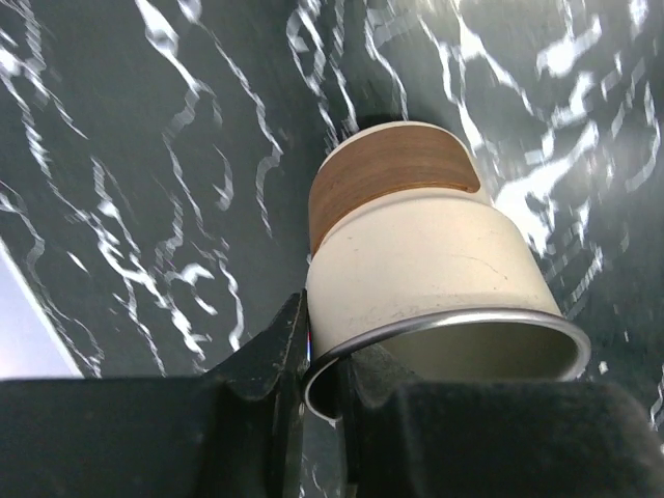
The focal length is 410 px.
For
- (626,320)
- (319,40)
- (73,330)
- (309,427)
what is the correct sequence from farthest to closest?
(309,427), (73,330), (626,320), (319,40)

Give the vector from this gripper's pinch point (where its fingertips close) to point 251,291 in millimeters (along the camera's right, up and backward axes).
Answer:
(-36, -1, -61)

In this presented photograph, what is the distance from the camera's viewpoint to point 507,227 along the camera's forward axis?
11.6 cm

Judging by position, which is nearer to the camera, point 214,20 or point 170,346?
point 214,20

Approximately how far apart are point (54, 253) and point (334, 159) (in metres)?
0.16

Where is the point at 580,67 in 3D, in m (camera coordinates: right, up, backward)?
(0.095, 0.068, -0.149)

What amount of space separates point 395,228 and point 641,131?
0.406 ft

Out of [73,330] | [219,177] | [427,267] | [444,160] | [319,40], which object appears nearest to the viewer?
[427,267]

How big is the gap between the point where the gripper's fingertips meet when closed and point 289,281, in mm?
59

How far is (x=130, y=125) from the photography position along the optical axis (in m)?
0.17

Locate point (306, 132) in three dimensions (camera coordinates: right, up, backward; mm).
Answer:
(-7, 49, -168)

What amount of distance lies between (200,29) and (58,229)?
0.12 metres

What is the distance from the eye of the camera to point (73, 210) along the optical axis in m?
0.20

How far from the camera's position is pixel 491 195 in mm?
176

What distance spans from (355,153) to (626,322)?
0.17m

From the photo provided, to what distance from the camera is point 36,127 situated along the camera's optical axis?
0.17 metres

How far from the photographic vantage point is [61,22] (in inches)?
6.07

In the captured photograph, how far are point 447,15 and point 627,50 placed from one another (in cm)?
6.6

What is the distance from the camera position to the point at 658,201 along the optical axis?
17.1 centimetres

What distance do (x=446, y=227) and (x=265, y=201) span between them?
99 mm

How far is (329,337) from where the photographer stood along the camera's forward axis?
0.10 meters

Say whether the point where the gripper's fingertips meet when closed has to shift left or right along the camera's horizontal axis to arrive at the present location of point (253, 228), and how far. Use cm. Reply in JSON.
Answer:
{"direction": "left", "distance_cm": 3.2}

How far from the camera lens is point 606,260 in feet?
0.61

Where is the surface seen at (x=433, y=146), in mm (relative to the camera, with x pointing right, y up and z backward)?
(36, 35, -134)

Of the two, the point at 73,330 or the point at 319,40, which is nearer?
the point at 319,40

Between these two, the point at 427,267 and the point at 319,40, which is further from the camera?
the point at 319,40

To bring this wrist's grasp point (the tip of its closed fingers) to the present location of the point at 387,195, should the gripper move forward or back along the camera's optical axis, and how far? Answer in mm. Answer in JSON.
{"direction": "back", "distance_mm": 30}
